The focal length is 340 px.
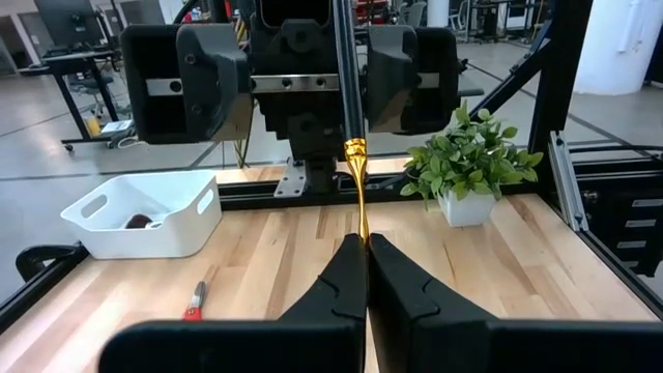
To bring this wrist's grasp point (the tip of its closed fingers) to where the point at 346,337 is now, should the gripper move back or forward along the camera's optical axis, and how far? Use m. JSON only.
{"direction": "back", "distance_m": 0.075}

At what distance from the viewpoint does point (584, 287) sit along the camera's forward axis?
0.369 meters

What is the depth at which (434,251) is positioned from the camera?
45.0 centimetres

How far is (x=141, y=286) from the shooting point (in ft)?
1.462

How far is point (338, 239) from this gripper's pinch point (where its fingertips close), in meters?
0.389

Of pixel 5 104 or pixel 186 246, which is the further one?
pixel 5 104

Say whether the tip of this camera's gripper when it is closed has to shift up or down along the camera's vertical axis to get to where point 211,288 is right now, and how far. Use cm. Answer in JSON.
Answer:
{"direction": "down", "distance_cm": 10.8}

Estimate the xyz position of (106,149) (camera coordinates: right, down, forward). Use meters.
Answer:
(-2.589, -0.454, 3.771)

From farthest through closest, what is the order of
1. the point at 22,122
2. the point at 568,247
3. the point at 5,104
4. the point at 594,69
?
the point at 5,104
the point at 22,122
the point at 594,69
the point at 568,247

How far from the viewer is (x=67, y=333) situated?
385 millimetres

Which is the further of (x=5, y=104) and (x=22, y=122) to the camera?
(x=5, y=104)

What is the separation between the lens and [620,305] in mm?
345

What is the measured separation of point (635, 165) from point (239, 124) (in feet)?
2.242

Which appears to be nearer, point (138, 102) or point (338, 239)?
point (138, 102)

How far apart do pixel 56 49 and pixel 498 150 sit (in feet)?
15.219

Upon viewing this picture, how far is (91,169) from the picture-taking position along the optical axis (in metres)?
3.296

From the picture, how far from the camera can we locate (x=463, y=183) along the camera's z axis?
0.413 meters

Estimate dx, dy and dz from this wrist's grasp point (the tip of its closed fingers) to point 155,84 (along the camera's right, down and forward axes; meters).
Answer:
(-0.105, -0.075, 0.067)

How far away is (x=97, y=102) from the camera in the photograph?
169.85 inches

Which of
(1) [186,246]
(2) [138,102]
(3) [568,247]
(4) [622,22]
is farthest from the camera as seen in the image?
(4) [622,22]

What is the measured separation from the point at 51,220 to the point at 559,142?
3.126 m

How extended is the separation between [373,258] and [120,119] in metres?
5.153

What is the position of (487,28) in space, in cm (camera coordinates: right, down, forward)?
(240.5, -253.6, 523.3)

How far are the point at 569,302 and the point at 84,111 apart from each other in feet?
17.194

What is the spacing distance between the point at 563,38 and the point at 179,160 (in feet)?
11.092

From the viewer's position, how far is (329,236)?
50.4 cm

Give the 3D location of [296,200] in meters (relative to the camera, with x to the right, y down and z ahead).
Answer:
(-0.065, 0.019, 0.583)
